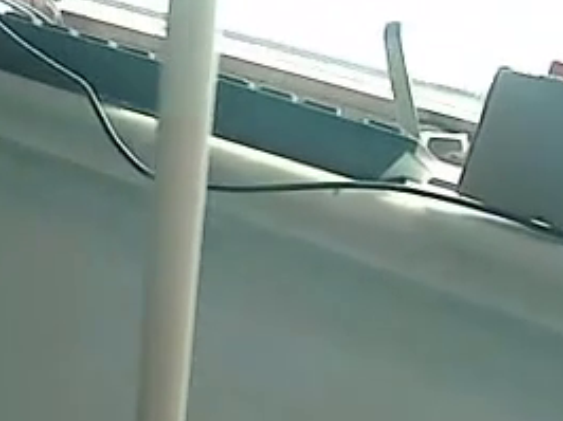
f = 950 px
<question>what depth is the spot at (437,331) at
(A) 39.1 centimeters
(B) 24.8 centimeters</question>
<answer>A</answer>
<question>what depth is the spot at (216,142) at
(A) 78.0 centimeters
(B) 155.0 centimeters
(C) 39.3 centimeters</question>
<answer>C</answer>
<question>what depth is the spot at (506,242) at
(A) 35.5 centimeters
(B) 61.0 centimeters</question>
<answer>A</answer>
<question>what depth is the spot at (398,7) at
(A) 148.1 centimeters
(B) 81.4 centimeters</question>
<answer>B</answer>
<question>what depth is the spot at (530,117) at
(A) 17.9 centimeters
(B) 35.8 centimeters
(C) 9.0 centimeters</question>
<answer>B</answer>
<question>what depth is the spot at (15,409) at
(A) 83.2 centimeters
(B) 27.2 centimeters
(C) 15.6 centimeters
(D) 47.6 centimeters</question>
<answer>D</answer>
